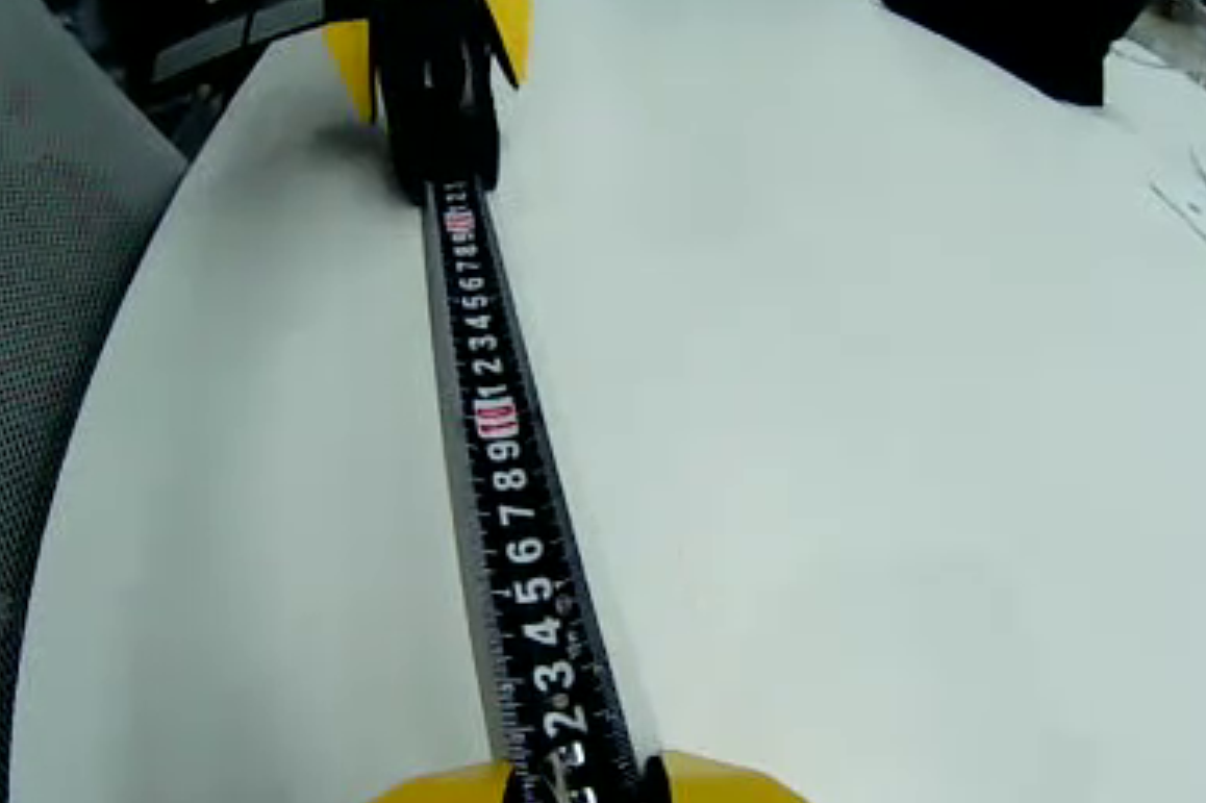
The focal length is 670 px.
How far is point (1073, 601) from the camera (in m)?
0.134
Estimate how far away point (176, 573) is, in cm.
15.9
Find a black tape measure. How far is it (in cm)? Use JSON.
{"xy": [563, 738], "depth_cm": 12.2}
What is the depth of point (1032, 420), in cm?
17.0
